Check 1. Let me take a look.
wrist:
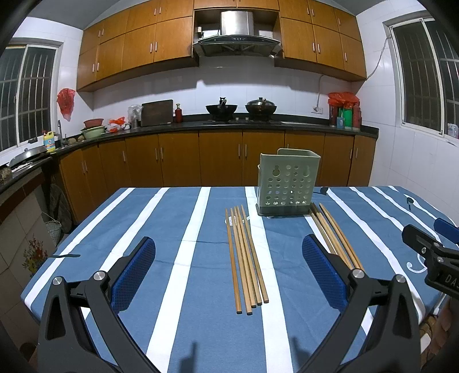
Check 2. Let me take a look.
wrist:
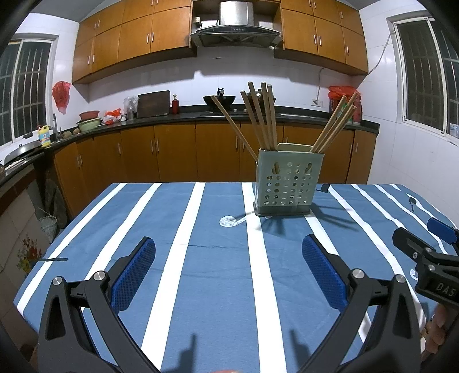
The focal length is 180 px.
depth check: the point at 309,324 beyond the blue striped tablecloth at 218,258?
No
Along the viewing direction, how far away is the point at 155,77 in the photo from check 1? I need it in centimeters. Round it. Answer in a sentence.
The camera's distance to the point at 155,77 in the photo from check 1 comes out to 175 centimeters.
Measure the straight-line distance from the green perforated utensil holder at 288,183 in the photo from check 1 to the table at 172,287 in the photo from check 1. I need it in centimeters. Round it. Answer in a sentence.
A string stretched from the green perforated utensil holder at 288,183 in the photo from check 1 to the table at 172,287 in the photo from check 1 would measure 30 centimeters.
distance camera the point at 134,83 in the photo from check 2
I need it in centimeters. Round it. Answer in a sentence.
Relative to the camera, the point at 134,83 in the photo from check 2 sits at a depth of 169 centimeters.
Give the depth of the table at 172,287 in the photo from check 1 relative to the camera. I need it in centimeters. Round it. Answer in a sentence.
The z-distance from the camera to the table at 172,287 in the photo from check 1 is 22 centimeters.
